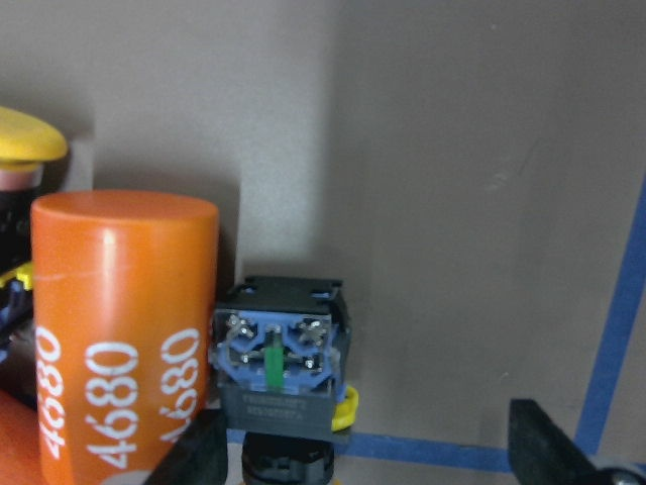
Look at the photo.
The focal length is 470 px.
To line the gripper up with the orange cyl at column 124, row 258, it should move 2.3 inches left and 2.3 inches up.
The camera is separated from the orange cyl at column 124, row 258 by 4.3 inches.
